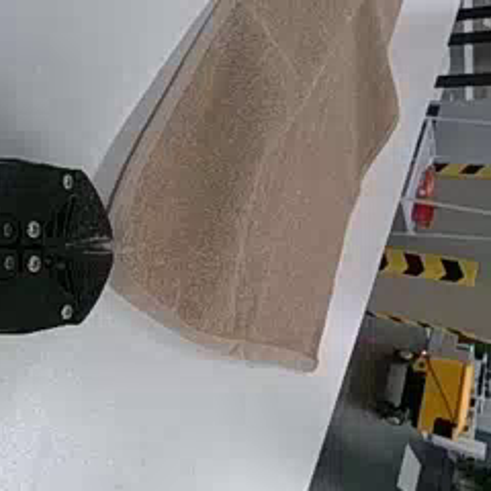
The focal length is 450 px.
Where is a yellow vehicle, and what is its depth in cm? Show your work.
Pixel: (436, 387)
Edges: (419, 429), (435, 357)
Apparent span = √((435 − 419)² + (429 − 357)²) = 74 px
Actual span ≈ 71.7 cm
Depth = focal length × actual span ÷ apparent span = 450 × 71.7 ÷ 74 = 436.0 cm
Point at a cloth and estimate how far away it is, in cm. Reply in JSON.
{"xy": [271, 127], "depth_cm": 34.9}
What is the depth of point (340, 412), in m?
3.367
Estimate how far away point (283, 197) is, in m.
0.380
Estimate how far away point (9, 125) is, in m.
0.194
